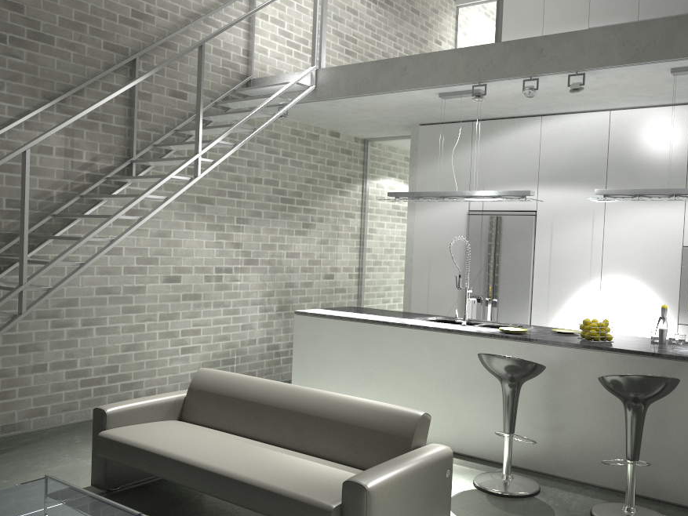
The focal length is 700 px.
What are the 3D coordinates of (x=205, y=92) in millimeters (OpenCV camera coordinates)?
(-1364, -1629, 6887)

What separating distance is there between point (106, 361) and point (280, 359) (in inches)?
90.4

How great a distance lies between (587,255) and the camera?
6702mm

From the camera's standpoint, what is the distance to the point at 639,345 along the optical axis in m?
4.90

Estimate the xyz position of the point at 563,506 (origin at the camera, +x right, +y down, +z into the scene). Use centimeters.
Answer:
(139, 158, 437)

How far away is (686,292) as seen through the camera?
6167 millimetres

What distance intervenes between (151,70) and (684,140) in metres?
4.60

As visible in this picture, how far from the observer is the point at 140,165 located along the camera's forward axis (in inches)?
249

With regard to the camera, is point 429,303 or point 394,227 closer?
point 429,303

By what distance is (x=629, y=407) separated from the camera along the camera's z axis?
4.14 m

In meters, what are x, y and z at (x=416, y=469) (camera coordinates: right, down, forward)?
(0.36, 1.04, 3.41)

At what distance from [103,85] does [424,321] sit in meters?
3.39

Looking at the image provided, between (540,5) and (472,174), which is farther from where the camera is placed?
(540,5)

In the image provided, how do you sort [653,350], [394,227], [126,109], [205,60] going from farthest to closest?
1. [394,227]
2. [205,60]
3. [126,109]
4. [653,350]

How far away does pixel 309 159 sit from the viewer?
8206 mm

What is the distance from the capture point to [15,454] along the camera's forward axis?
499cm

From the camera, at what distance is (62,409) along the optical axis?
228 inches

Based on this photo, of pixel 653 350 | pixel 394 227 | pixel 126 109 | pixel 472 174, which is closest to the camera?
pixel 653 350

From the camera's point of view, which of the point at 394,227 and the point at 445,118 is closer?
the point at 445,118

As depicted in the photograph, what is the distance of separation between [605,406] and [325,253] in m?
4.44

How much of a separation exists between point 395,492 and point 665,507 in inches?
87.7

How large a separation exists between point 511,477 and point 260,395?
5.93ft

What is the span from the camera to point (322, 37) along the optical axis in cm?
678
